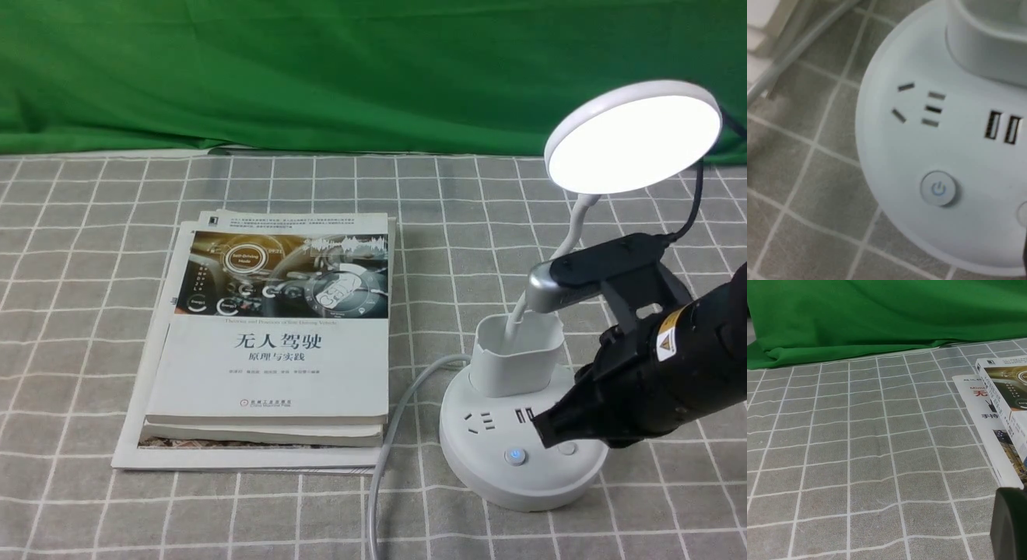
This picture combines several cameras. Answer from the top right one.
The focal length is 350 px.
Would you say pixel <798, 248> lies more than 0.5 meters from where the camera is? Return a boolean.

false

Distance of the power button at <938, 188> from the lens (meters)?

0.15 meters

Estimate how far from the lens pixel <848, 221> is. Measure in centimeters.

19 centimeters

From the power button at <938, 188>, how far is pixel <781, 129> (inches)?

4 inches

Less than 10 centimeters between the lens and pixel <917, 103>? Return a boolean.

false

